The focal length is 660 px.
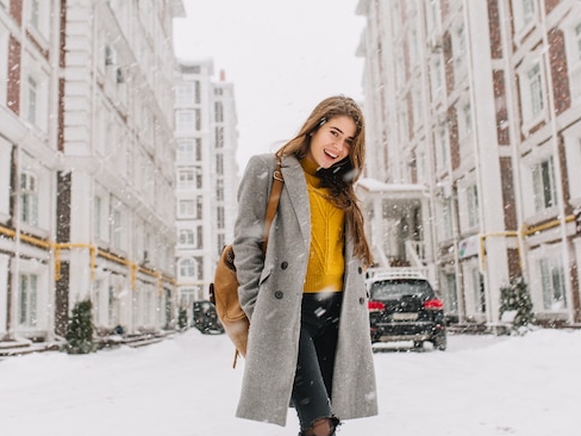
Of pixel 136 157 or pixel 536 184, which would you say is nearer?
pixel 536 184

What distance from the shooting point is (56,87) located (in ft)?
65.7

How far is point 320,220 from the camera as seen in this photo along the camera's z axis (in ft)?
9.05

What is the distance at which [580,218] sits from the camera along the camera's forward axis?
1511 cm

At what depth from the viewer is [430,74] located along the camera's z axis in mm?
27392

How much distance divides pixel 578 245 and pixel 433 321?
16.2 ft

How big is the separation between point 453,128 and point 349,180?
22.9 metres

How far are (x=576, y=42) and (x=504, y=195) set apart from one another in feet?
19.8

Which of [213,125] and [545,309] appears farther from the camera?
[213,125]

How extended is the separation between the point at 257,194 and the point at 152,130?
3184 centimetres

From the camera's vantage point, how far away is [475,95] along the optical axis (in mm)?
21050

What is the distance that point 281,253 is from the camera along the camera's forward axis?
2591 mm

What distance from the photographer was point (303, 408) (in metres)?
2.55

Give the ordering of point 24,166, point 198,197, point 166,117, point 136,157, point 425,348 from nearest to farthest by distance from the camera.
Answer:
point 425,348
point 24,166
point 136,157
point 166,117
point 198,197

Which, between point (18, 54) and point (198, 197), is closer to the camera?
point (18, 54)

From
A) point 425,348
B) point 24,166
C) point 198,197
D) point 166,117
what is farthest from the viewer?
point 198,197

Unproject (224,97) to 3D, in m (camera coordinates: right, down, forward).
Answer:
(-7.37, -13.48, 73.50)

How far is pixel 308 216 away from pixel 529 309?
14921 millimetres

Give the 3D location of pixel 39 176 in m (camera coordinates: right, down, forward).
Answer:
(-7.31, -1.20, 19.33)

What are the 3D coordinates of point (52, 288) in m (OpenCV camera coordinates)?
(-6.86, 2.05, 19.20)

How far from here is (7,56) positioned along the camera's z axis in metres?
16.2

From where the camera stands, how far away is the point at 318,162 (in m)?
2.83

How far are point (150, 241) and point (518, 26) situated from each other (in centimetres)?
2000
